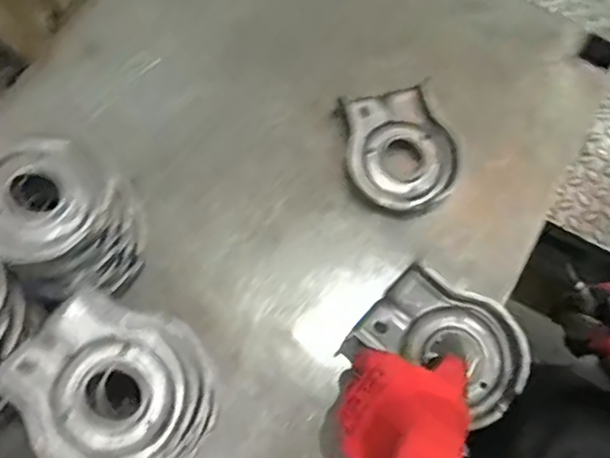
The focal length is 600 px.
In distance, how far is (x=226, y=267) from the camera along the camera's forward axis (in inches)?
20.98

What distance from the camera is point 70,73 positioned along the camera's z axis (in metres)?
0.575

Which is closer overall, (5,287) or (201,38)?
(5,287)

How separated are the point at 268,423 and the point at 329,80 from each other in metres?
0.331

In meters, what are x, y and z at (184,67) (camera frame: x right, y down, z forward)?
(-0.120, -0.161, 0.602)

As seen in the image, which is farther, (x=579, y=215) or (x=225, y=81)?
(x=579, y=215)

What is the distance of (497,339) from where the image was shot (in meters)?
0.472

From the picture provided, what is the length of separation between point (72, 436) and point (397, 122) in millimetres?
385

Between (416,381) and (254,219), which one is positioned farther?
(254,219)

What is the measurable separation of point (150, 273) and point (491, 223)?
31.6 cm

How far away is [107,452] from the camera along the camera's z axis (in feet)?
1.249

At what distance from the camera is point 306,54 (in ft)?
1.989

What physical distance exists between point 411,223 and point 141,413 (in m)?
0.293

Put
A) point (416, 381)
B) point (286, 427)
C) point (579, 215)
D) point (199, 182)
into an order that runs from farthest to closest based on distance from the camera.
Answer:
point (579, 215) → point (199, 182) → point (286, 427) → point (416, 381)

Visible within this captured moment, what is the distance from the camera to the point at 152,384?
1.332 feet

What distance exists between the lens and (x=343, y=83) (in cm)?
59.9

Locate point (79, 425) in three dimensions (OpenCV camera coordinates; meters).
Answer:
(-0.144, 0.125, 0.385)

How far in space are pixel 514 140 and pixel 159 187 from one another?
341 millimetres

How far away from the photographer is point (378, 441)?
1.261 ft

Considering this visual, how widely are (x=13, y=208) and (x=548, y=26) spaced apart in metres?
0.528

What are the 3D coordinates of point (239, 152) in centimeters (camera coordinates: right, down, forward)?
(-6.1, -7.3, 56.9)

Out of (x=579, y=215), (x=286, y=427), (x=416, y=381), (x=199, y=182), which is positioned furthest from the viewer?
(x=579, y=215)

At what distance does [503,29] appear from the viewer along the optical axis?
0.601m
